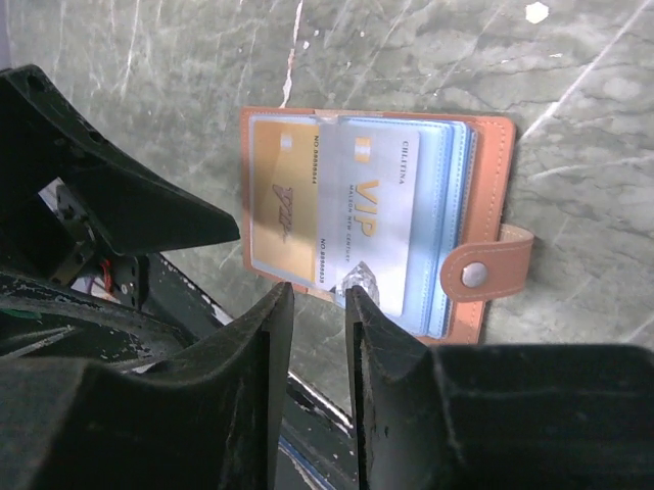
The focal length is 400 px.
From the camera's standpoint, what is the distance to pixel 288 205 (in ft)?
0.742

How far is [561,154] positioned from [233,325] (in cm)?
12.8

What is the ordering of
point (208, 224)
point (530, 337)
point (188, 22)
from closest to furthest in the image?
point (530, 337)
point (208, 224)
point (188, 22)

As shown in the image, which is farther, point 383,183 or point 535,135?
point 383,183

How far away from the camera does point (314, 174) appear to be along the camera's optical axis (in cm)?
20.7

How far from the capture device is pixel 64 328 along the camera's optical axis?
0.136 m

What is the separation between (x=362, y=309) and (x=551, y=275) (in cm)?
8.9

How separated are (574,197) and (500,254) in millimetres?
37

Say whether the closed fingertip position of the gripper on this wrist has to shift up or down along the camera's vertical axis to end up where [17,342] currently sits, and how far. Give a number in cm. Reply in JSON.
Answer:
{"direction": "down", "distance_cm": 1.8}

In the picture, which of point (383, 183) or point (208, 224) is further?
point (208, 224)

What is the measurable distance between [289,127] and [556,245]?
141 mm

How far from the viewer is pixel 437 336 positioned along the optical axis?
0.183 m

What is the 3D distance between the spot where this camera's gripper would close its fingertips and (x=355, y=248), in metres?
0.051

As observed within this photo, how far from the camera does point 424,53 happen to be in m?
0.170

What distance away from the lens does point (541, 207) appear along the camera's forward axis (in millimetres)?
153

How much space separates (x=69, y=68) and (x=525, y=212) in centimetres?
45.3

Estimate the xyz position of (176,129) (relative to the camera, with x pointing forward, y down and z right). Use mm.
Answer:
(302, -85, -119)

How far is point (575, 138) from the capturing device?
142mm

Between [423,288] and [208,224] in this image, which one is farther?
[208,224]

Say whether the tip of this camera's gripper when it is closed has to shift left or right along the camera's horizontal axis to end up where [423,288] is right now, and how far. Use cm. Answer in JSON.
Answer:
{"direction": "right", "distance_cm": 4.3}

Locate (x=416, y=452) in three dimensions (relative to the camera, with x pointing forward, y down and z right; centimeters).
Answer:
(4.0, 2.1, 0.8)

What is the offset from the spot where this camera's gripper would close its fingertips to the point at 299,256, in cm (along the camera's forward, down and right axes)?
(7.8, -0.9, -1.7)

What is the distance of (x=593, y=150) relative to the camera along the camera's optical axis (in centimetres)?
13.9

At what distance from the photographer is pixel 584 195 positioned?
0.470 feet

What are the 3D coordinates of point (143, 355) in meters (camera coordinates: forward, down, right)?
(0.144, 0.041, -0.069)

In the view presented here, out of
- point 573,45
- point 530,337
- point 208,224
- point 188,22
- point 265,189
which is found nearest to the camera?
point 573,45

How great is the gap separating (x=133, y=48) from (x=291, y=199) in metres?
0.212
